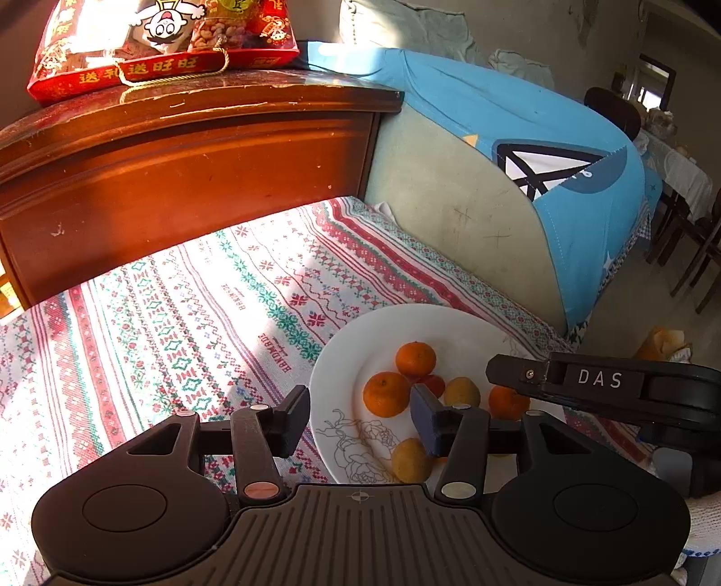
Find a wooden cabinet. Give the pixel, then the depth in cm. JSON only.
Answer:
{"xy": [189, 171], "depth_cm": 26.4}

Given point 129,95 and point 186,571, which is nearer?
point 186,571

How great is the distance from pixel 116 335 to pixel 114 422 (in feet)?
0.26

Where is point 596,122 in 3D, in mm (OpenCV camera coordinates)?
(216, -174, 217)

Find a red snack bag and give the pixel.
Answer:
[158,40]

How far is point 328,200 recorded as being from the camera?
403 millimetres

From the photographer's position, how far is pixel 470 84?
0.922ft

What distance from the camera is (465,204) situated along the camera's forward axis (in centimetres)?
35.1

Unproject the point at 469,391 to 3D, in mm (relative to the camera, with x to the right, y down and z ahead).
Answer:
(76, 56, 224)

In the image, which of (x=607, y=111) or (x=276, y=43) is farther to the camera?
(x=607, y=111)

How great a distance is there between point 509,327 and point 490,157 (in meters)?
0.17

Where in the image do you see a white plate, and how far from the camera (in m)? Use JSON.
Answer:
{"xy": [342, 356], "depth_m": 0.247}

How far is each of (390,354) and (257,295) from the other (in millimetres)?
124

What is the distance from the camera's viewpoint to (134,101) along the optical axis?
0.17 meters

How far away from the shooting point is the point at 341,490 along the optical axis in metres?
0.06

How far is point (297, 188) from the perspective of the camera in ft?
1.20

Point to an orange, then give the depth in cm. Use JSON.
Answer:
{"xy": [387, 393], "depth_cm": 21.2}

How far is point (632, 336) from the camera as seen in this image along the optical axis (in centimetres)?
93.9

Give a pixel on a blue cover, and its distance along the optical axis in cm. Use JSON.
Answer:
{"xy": [518, 121], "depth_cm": 26.4}

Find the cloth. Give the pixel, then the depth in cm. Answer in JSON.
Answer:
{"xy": [158, 324], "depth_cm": 23.7}

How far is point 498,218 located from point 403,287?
0.13 metres

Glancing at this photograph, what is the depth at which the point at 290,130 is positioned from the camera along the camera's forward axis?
30.8cm

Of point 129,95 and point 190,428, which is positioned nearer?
point 190,428
